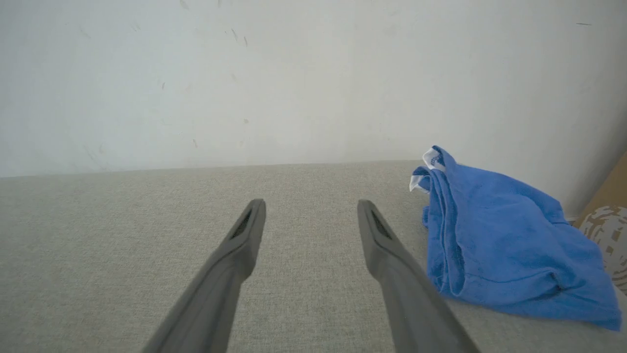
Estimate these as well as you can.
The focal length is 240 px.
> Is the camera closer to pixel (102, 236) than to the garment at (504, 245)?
No
